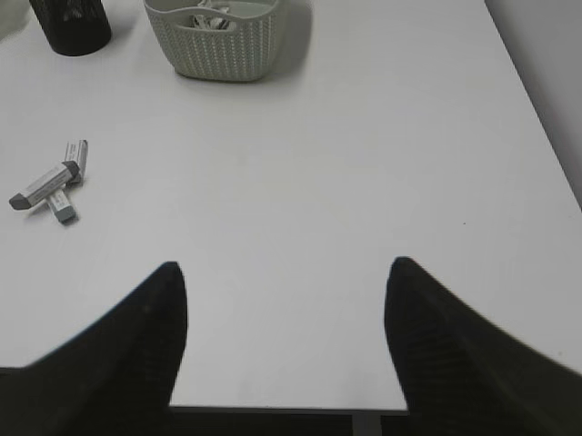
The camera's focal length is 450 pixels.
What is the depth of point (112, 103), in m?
0.507
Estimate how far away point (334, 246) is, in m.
0.388
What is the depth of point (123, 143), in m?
0.467
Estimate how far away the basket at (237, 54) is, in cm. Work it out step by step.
Real size ≈ 13.6 cm
Opposite edges: (158, 40), (281, 40)
Apparent size = 281 - 158 = 123 px
Distance = focal length * real size / apparent size = 450 * 13.6 / 123 = 49.8 cm
